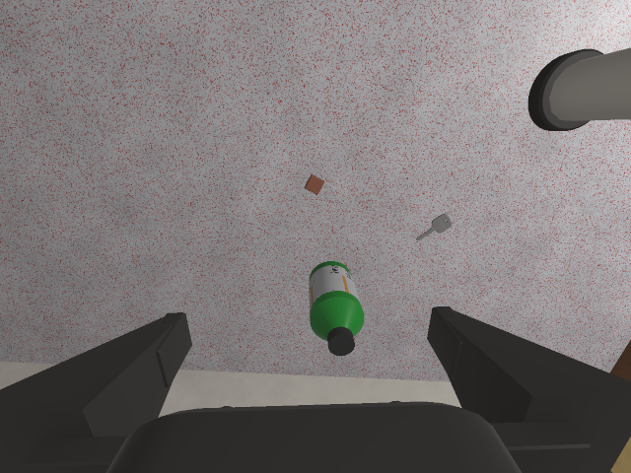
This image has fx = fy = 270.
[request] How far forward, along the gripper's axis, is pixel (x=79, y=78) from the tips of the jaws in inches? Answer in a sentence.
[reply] It's 11.4 inches.
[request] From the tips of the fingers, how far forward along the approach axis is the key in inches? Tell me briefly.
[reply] The key: 11.4 inches.
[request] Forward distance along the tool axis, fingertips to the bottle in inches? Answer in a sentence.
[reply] That'd be 7.2 inches.
